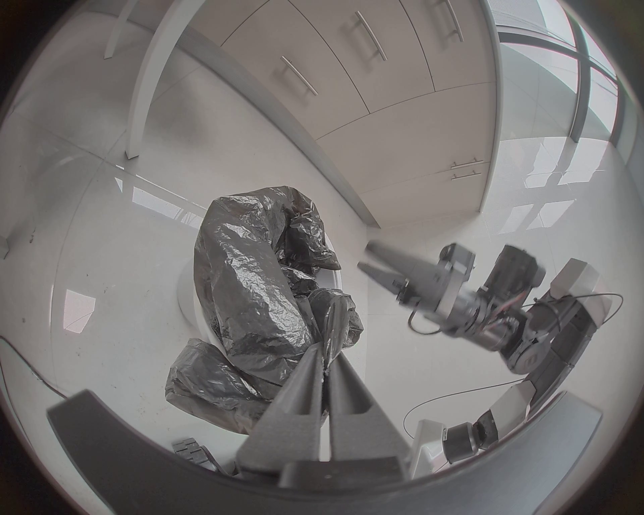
**Question:** Figure out whether the spot at (329, 185) or the spot at (386, 249) is nearer the camera.
**Answer:** spot at (386, 249)

**Question:** Is the spot at (361, 154) in excess of 150 centimetres from the lens?
**Answer:** no

**Question:** By what amount is the spot at (468, 320) deeper than the spot at (223, 208) (cm)?
**Answer:** 3.3

**Question:** From the viewpoint of this shot, is the spot at (455, 321) under 26 centimetres away?
**Answer:** yes

**Question:** What distance separates the spot at (446, 278) from the camera (cm)?
**Answer:** 12.9

**Question:** distance the spot at (361, 154) and the spot at (455, 321)
I need it in cm.
**Answer:** 67.6

**Question:** Can you measure the spot at (446, 278) to the spot at (386, 249) (cm)?
**Answer:** 5.9

